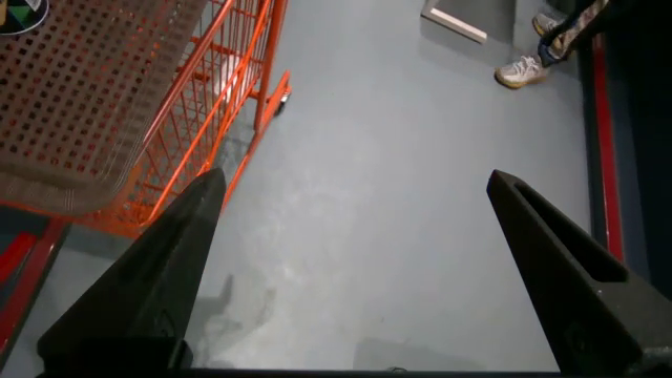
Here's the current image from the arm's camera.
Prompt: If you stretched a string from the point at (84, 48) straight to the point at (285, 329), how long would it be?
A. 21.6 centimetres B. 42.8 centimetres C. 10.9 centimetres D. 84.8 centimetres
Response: D. 84.8 centimetres

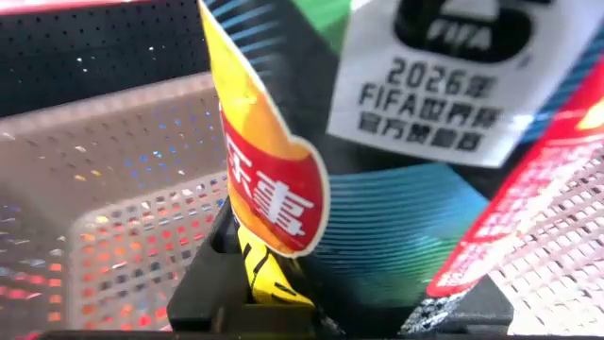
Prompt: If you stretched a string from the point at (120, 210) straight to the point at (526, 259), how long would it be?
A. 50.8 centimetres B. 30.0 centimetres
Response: B. 30.0 centimetres

